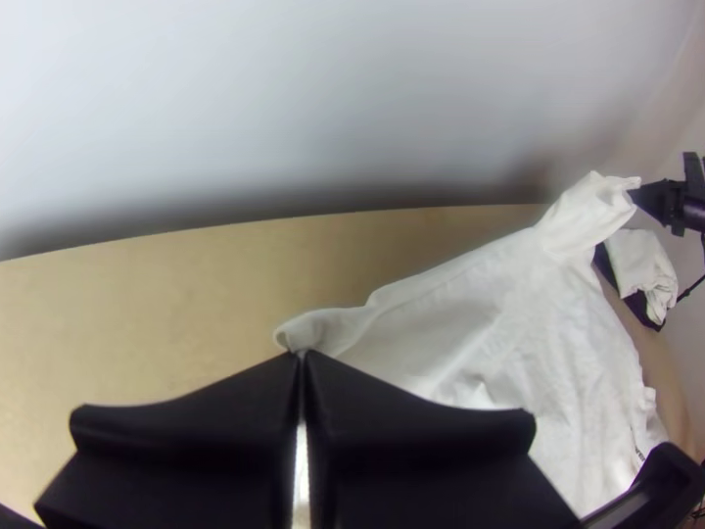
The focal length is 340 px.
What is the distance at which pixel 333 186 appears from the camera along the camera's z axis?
480 mm

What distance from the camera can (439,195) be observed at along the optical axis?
606mm

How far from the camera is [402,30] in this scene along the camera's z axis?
31.0cm

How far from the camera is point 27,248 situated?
0.982 feet

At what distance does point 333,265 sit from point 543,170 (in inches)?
26.21

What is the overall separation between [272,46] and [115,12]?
0.16 metres

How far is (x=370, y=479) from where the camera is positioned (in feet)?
0.12

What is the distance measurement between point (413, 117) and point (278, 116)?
18.9 cm

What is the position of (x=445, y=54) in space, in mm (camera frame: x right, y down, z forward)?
(126, -262, 356)

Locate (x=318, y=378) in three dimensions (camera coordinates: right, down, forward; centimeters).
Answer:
(-0.7, 2.6, 7.4)

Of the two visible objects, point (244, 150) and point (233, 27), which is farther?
point (244, 150)

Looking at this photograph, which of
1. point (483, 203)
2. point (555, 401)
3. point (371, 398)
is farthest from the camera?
point (483, 203)

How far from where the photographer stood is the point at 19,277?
7.40 inches

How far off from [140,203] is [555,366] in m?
0.53

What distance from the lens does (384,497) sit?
0.116 ft

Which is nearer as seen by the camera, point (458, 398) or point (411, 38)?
point (458, 398)

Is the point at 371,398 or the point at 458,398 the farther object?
the point at 458,398

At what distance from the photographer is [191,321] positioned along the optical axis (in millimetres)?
235

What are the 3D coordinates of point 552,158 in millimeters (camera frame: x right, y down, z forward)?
(484, -248, 672)

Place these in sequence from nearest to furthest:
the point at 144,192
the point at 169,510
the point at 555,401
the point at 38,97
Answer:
the point at 169,510 < the point at 38,97 < the point at 555,401 < the point at 144,192

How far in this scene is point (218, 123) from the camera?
32.4 cm

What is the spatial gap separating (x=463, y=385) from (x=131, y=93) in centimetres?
40.9

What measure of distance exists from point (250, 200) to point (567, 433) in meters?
0.49
